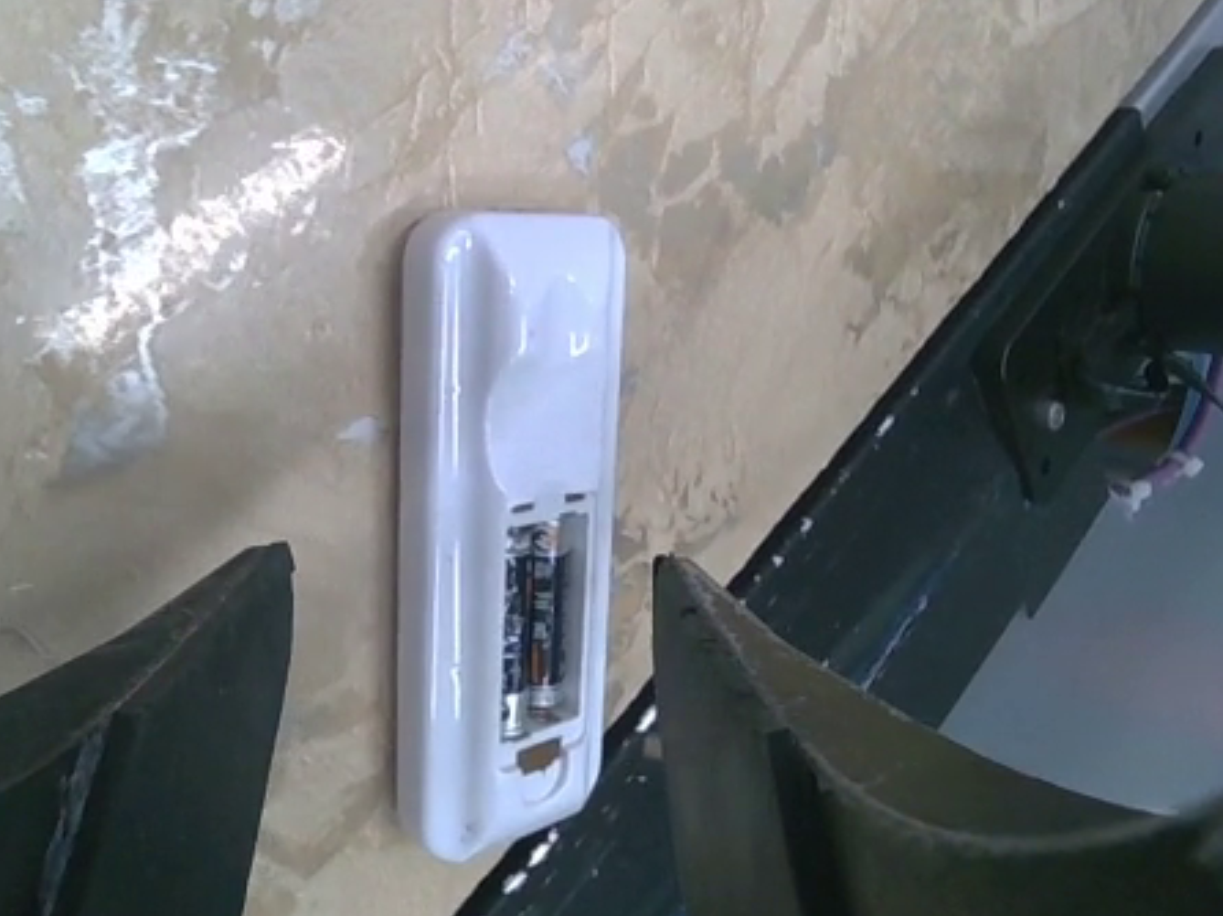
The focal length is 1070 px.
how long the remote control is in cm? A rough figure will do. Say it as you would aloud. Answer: Thirteen centimetres
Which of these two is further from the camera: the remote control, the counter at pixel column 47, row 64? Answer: The remote control
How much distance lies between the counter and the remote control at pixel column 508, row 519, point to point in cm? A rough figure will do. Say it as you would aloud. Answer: Eleven centimetres
